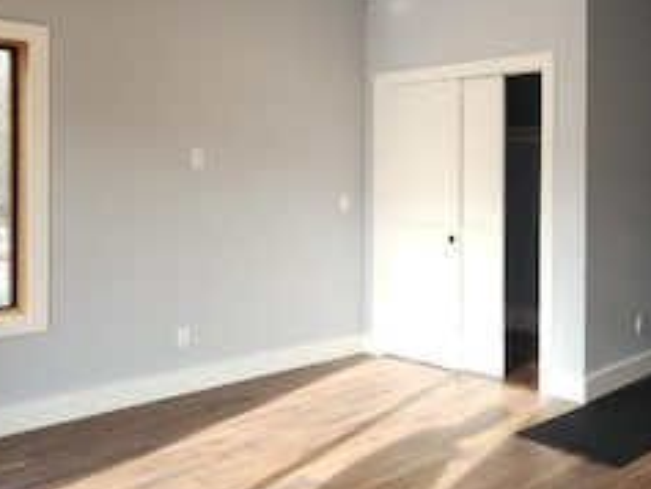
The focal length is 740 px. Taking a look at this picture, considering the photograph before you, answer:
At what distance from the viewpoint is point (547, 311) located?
437 cm

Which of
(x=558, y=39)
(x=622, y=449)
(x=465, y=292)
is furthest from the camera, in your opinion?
(x=465, y=292)

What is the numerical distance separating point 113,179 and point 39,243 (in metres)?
0.50

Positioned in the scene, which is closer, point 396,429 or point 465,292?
point 396,429

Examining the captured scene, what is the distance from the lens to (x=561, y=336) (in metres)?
4.30

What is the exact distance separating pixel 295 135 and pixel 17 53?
5.38 feet

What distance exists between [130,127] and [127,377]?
144 cm

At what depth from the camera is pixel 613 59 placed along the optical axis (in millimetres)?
4187

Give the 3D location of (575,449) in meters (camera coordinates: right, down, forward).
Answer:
(1.22, 1.01, 3.49)

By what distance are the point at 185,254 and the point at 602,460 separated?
2787 mm

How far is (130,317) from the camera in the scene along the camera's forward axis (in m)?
4.77

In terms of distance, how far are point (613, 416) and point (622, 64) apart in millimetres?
2133

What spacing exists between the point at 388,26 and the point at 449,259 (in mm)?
1757

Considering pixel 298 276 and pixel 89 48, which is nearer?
pixel 89 48

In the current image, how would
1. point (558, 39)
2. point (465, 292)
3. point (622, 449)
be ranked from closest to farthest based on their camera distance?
point (622, 449), point (558, 39), point (465, 292)

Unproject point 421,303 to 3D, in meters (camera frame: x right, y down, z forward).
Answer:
(0.71, 0.42, 5.27)

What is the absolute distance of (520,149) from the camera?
19.9 feet

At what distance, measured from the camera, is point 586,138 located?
13.4ft

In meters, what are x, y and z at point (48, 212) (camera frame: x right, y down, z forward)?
(-1.38, -0.19, 4.45)

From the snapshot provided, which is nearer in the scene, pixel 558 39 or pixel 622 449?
pixel 622 449

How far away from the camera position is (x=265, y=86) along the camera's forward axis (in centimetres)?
510

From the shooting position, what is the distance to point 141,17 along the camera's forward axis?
4.61 meters

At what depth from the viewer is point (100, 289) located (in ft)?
15.3
